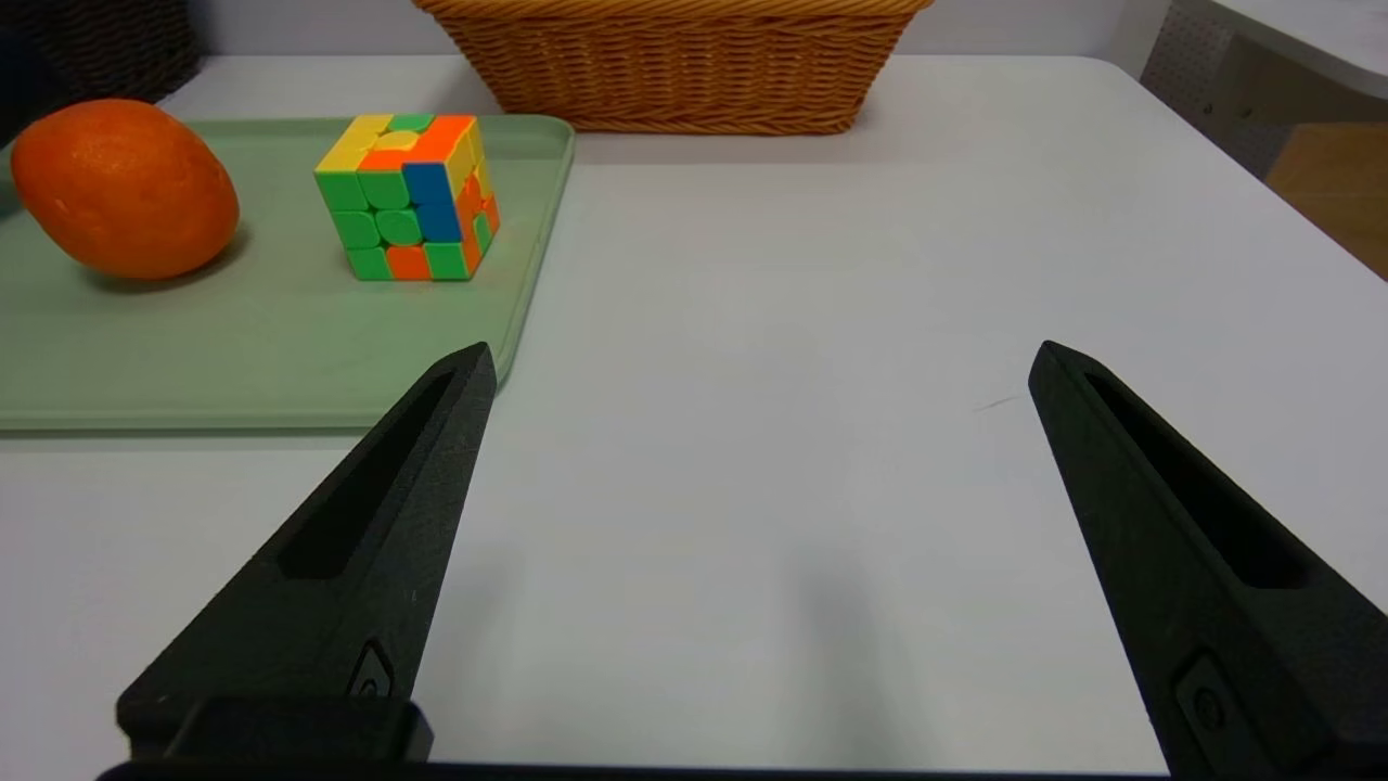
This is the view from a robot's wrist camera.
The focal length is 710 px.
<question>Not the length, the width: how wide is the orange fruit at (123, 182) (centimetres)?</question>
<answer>Around 7 centimetres across.</answer>
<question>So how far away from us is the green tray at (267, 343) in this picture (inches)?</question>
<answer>Its depth is about 12 inches.</answer>
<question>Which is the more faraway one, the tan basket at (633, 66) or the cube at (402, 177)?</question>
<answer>The tan basket, I'd say.</answer>
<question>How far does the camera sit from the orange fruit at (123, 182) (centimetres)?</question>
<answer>The orange fruit at (123, 182) sits about 29 centimetres away.</answer>
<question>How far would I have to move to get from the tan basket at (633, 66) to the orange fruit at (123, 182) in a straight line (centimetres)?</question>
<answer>I get 26 centimetres.</answer>
